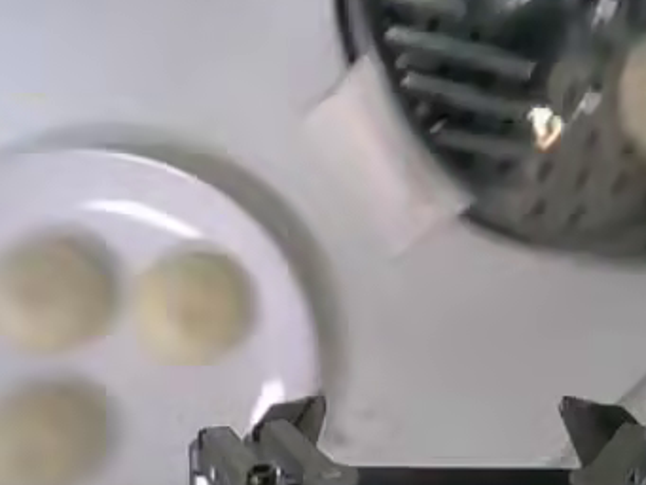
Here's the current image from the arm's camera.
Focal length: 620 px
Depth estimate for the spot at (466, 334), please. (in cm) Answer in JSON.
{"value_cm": 49.7}
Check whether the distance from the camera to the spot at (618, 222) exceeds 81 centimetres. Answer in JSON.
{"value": false}
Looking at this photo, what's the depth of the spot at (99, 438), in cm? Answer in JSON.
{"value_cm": 48.9}
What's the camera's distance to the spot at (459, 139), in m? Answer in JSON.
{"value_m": 0.347}
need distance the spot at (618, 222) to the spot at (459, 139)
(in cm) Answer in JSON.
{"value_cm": 10.4}
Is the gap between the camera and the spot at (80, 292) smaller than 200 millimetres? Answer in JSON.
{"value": false}
